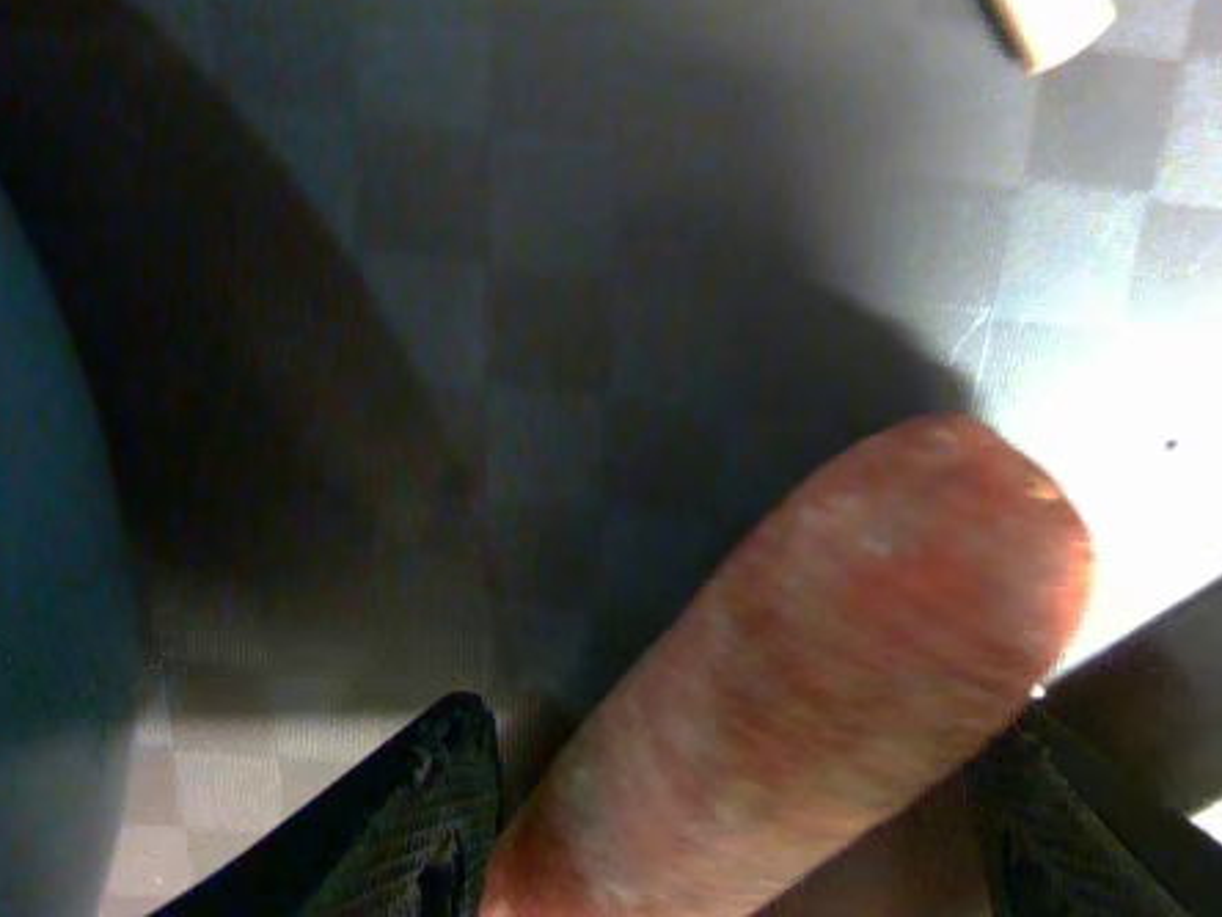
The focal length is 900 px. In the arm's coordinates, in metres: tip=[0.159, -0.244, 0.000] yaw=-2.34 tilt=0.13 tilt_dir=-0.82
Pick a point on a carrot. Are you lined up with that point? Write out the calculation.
Carrot: pixel (860, 651)
Spot straight below the gripper: (712, 739)
Offset right in the image ≈ 0.013 m
Offset up in the image ≈ 0.020 m
Image right, in the arm's axes = (cos(yaw), sin(yaw)) = (cos(-2.34), sin(-2.34)) = (-0.696, -0.718)
Image up, in the arm's axes = (-sin(yaw), cos(yaw)) = (0.718, -0.696)
Move = offset right × image right + offset up × image up = 0.013 × (-0.696, -0.718) + 0.020 × (0.718, -0.696) = (0.005, -0.023) m
New position = tip + move = (0.159, -0.244) + (0.005, -0.023) = (0.164, -0.267) m
Distance to move = √(0.005² + (-0.023)²) = 0.024 m
Lined up (within 0.02 m)? 0.024 ≥ 0.02, so no
